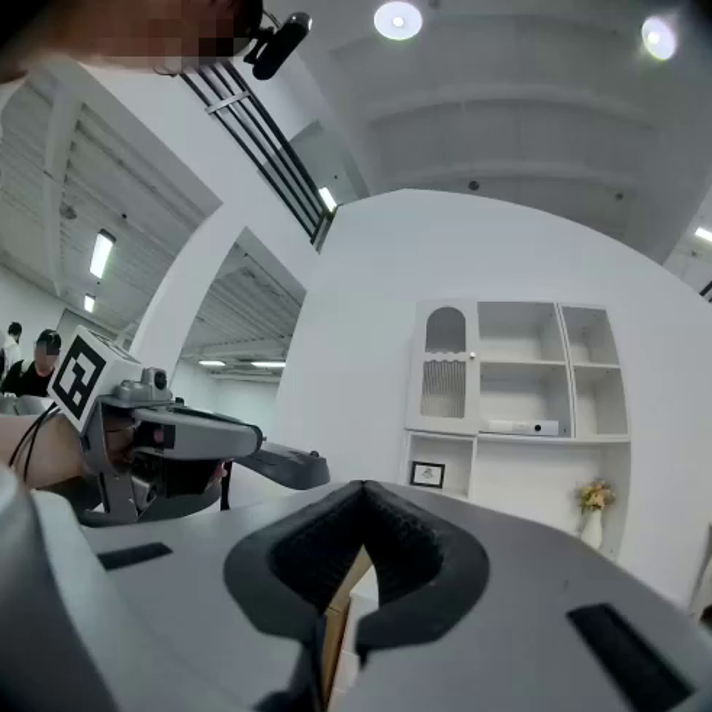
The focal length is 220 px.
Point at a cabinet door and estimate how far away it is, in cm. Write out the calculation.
Location: (444, 367)
Opposite edges: (412, 367), (477, 367)
Size in the image = 477 - 412 = 65 px
Real size ≈ 28.3 cm
Depth = focal length * real size / size in the image = 220 * 28.3 / 65 = 95.8 cm
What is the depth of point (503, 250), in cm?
130.7
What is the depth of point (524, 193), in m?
2.881
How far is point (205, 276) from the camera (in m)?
1.001
